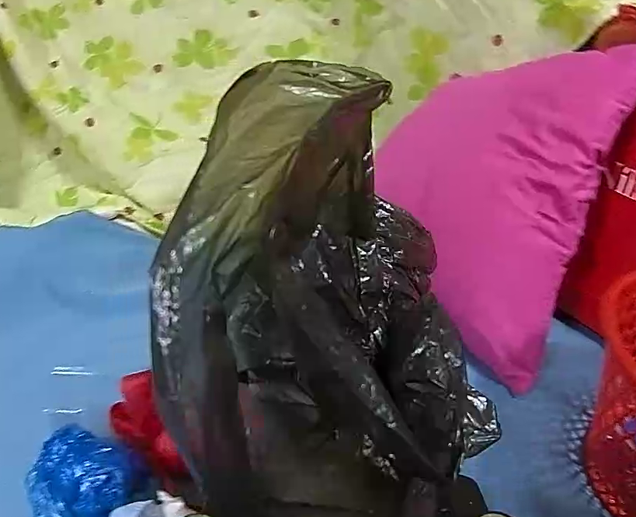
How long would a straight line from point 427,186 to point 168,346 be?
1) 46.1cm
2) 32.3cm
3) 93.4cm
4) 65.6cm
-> 1
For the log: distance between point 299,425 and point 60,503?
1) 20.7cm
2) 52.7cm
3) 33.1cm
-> 3
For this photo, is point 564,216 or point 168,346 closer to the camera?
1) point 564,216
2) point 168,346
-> 2
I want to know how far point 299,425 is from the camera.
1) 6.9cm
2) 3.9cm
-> 1
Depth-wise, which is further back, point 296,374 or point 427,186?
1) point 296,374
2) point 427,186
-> 2
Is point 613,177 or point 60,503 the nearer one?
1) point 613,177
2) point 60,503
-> 2
